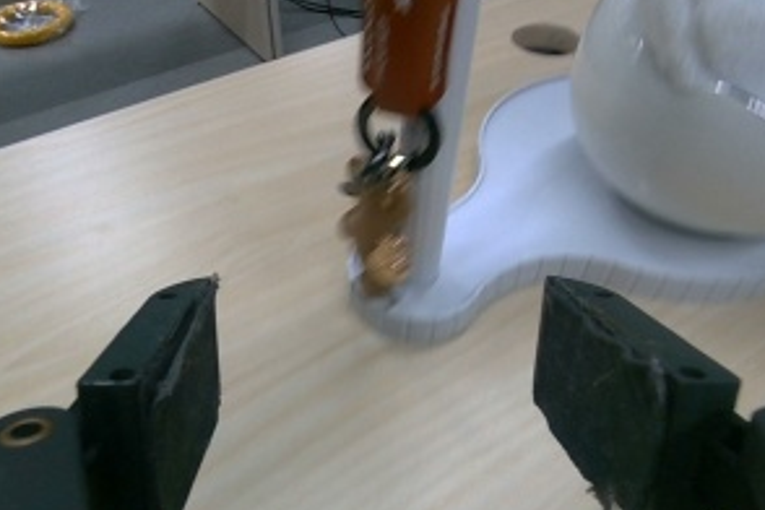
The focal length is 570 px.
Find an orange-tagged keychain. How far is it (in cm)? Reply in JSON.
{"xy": [407, 1], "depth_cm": 14.9}
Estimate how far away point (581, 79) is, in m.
0.239
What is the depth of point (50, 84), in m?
1.674
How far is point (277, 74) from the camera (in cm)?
38.1
